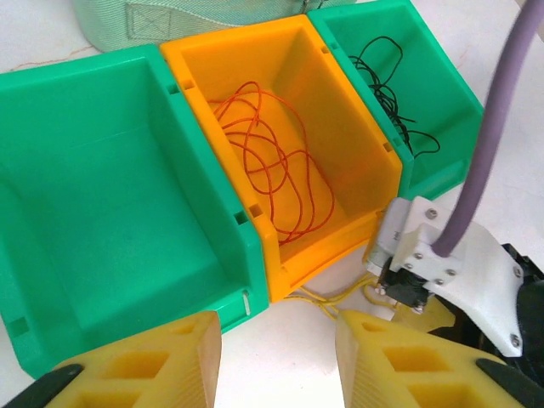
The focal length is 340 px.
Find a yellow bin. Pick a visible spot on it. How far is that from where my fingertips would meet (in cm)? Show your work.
Where the fingertips would meet: pixel (278, 327), depth ≈ 9.4 cm
Yellow bin: pixel (280, 54), depth ≈ 27.2 cm
Ahead = object depth - fingertip depth = 27.2 - 9.4 = 17.8 cm
Right of the fingertips ≈ 0.5 cm
Down from the fingertips ≈ -15.6 cm
Distance = √(ahead² + right² + down²) = √(17.8² + 0.5² + (-15.6)²) = 23.7 cm
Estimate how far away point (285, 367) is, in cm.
24.7
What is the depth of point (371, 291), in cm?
28.8
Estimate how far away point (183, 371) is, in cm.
6.2
